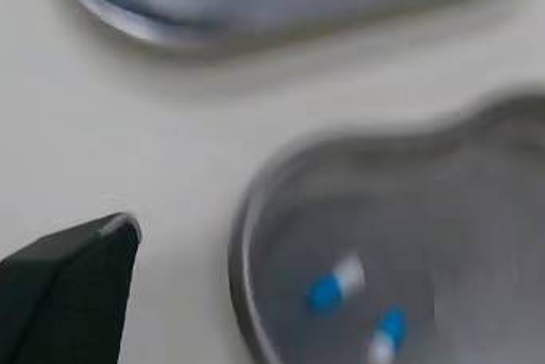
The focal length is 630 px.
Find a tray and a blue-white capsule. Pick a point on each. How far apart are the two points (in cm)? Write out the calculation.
Tray: pixel (457, 215), depth ≈ 23.4 cm
Blue-white capsule: pixel (347, 279), depth ≈ 21.2 cm
Gap in the image plane ≈ 4.8 cm
Depth gap = 23.4 − 21.2 = 2.2 cm
Distance = √(gap in the image plane² + depth gap²) = √(4.8² + 2.2²) = 5.3 cm
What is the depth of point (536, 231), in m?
0.241
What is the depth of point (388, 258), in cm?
22.0
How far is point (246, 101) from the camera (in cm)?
22.7
